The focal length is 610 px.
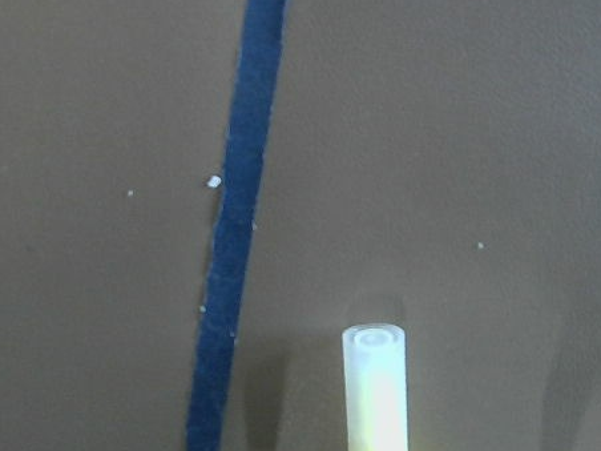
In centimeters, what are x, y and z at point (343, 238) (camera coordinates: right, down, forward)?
(1.1, 0.3, 15.9)

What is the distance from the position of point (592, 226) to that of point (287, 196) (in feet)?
0.26

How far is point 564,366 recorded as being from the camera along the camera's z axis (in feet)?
0.53

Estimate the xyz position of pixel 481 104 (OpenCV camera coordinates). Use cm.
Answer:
(4.5, -3.0, 14.8)

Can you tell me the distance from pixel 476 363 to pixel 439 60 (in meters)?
0.08

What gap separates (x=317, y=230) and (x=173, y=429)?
2.75 inches

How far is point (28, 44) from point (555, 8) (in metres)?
0.13

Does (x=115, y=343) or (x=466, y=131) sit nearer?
(x=466, y=131)

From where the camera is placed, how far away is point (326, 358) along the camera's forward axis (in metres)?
0.17

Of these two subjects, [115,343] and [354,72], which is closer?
[354,72]

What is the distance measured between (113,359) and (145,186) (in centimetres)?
4.9

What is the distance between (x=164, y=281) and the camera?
166 millimetres

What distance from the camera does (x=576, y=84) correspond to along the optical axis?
144 mm

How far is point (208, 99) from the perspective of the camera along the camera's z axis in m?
0.15

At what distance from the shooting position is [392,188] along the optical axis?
0.508ft

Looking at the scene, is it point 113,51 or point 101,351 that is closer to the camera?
point 113,51

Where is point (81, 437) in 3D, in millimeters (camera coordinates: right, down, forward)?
(-61, 59, 180)

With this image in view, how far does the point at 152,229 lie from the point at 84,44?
0.05m

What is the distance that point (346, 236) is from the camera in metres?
0.16

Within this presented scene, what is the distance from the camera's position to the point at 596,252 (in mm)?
154

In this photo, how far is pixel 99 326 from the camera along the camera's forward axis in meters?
0.17
